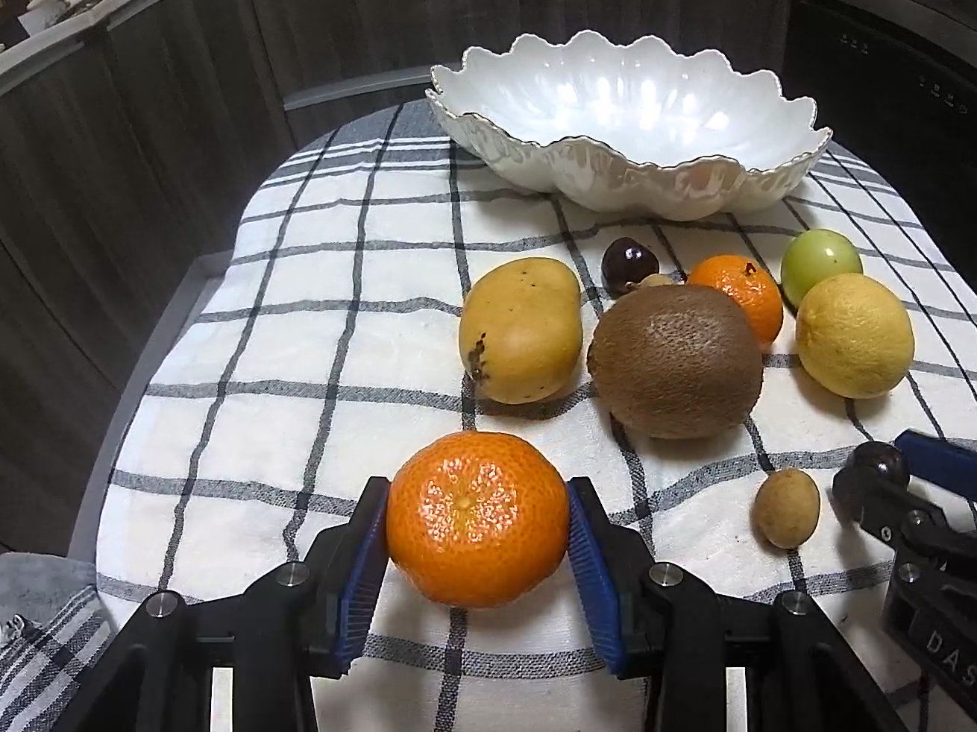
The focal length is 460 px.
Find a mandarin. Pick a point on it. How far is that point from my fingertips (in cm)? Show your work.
Where the fingertips would meet: at (477, 492), depth ~ 13.1 cm
Mandarin: at (476, 505), depth ~ 9.5 cm
Forward = object depth - fingertip depth = 9.5 - 13.1 = -3.6 cm
Right of the fingertips ~ 0.0 cm
Down from the fingertips ~ -0.7 cm
Straight-line distance = sqrt(forward**2 + right**2 + down**2) = sqrt((-3.6)**2 + 0.0**2 + (-0.7)**2) = 3.7 cm
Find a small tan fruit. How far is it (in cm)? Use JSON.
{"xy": [787, 499], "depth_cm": 12.0}
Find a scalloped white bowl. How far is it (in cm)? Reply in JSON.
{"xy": [642, 125], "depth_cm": 33.7}
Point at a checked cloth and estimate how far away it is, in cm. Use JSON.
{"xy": [319, 364], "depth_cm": 20.3}
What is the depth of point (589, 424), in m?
0.17
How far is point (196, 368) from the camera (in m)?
0.21
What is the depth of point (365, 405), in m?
0.19
